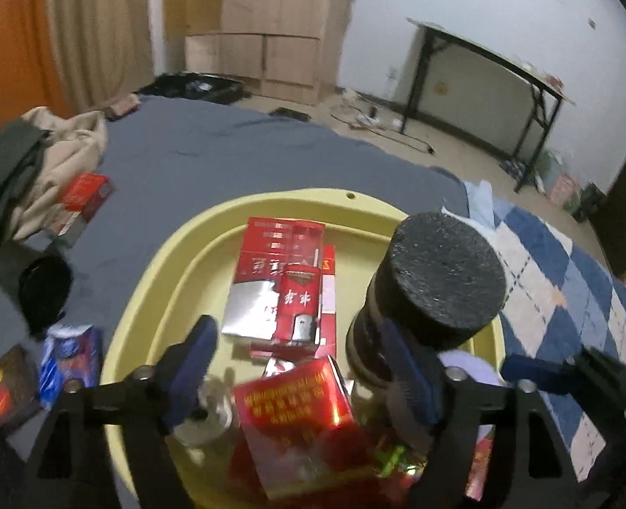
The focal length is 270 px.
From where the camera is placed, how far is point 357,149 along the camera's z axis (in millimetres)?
320

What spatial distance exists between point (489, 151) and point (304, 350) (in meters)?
2.067

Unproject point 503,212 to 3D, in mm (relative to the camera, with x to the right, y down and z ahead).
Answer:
(245, -52, 280)

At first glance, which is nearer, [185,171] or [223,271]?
[223,271]

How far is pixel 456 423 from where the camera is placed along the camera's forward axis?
0.051m

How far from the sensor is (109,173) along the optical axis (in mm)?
243

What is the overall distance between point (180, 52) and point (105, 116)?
5.304 ft

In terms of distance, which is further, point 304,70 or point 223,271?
point 304,70

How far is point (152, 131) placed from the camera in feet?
0.988

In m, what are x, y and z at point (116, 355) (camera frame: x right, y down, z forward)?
(-0.112, 0.060, 0.117)

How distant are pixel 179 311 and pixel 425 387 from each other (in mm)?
156

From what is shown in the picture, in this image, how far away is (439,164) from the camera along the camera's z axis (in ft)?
4.306

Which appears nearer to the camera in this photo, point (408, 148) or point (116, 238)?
point (116, 238)

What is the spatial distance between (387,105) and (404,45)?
479mm

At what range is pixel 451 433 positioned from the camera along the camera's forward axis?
0.159ft

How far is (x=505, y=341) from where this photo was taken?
0.610ft

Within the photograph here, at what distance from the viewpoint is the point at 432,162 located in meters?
1.307

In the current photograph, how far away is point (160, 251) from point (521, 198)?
1.840 metres

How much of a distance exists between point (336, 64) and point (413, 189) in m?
1.683

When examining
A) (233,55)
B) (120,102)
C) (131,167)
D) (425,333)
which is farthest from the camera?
(233,55)

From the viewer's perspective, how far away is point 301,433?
98mm

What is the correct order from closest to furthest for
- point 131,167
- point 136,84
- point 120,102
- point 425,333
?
point 425,333 → point 131,167 → point 120,102 → point 136,84

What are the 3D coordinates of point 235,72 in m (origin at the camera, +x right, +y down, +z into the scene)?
(-0.474, -1.152, 1.372)
